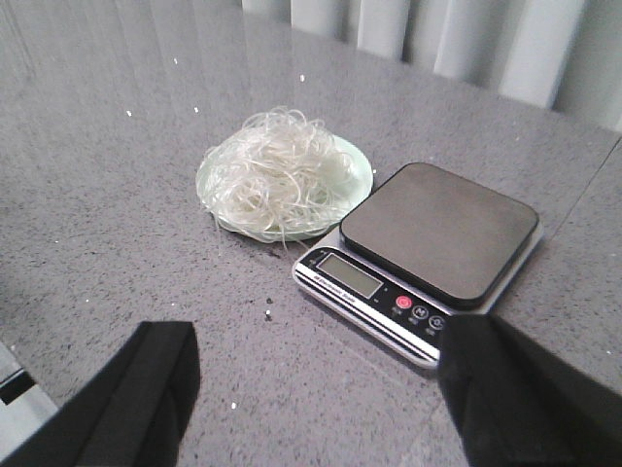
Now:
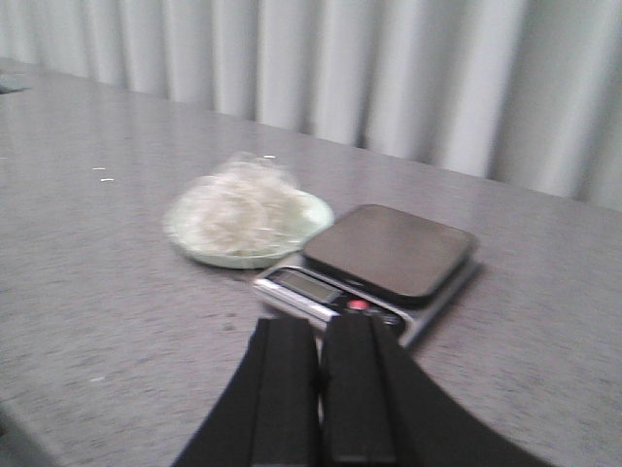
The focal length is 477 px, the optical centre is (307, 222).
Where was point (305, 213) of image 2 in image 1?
[342, 174]
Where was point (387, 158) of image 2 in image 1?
[435, 78]
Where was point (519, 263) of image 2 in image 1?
[583, 235]
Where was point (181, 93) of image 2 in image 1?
out of view
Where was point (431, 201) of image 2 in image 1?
[486, 145]
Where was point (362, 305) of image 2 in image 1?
[409, 303]
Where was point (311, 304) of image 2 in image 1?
[354, 300]
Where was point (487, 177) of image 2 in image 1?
[553, 107]
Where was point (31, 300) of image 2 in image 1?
[63, 278]
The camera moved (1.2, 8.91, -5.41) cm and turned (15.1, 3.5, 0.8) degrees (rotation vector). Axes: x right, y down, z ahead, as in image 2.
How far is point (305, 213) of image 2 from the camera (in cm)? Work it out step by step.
Same point in image 1: (342, 174)
Lens distortion: small
With the camera's turn undone = (342, 174) rotated by (-15.1, -3.5, -0.8) degrees = (313, 300)
Shift in y = 300 − 213 = 87 px
Pixels from centre = 300 − 222 = 78 px
Depth = (focal length × move down − pixels from centre × move ahead) / shift = (477 × 8.91 − 78 × (-5.41)) / 87 = (4250.07 − (-421.98)) / 87 = 4672.05 / 87 = 53.7 cm
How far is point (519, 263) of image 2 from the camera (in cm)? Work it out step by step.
Same point in image 1: (583, 235)
Lens distortion: small
With the camera's turn undone = (583, 235) rotated by (-15.1, -3.5, -0.8) degrees = (557, 358)
Shift in y = 358 − 263 = 95 px
Pixels from centre = 358 − 222 = 136 px
Depth = (focal length × move down − pixels from centre × move ahead) / shift = (477 × 8.91 − 136 × (-5.41)) / 95 = (4250.07 − (-735.76)) / 95 = 4985.83 / 95 = 52.5 cm
